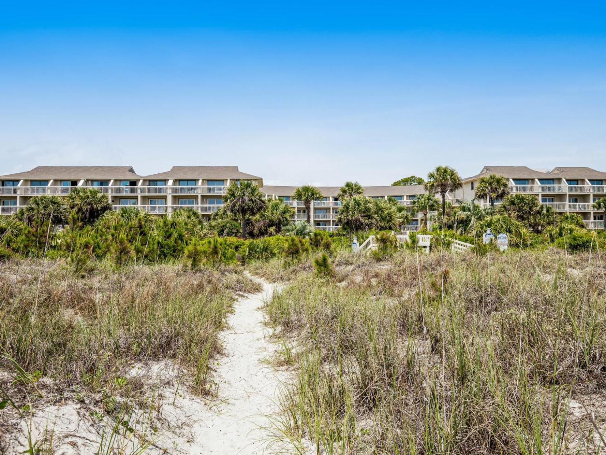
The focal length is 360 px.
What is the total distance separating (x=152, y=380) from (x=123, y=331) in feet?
3.22

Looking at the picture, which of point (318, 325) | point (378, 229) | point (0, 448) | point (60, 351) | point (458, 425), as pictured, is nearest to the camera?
point (0, 448)

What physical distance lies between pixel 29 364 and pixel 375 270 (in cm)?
871

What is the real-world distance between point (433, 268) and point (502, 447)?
8.23 m

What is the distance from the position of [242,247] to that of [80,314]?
1271cm

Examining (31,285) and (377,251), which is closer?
(31,285)

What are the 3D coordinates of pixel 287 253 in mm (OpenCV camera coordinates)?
(-590, 1023, 14086)

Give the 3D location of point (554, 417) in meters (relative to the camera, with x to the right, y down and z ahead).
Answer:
(1.83, 1.38, 2.60)

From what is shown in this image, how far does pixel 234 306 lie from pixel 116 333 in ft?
13.6

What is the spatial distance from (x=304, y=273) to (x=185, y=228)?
5.87 m

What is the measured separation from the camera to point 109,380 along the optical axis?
10.5 ft

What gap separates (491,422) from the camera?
2509 millimetres

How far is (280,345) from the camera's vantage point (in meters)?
5.43

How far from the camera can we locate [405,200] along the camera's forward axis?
5732cm

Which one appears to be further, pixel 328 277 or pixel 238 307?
pixel 328 277

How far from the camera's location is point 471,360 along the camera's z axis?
9.88 ft

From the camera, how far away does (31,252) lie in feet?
26.2

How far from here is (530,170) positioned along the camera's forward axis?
167ft

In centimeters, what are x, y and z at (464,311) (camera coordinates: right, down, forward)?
(201, 104, 445)

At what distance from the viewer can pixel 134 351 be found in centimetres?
406

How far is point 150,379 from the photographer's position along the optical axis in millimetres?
3576

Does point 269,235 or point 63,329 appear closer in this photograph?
point 63,329

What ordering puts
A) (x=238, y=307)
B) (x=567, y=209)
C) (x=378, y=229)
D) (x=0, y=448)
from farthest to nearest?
(x=567, y=209) > (x=378, y=229) > (x=238, y=307) > (x=0, y=448)
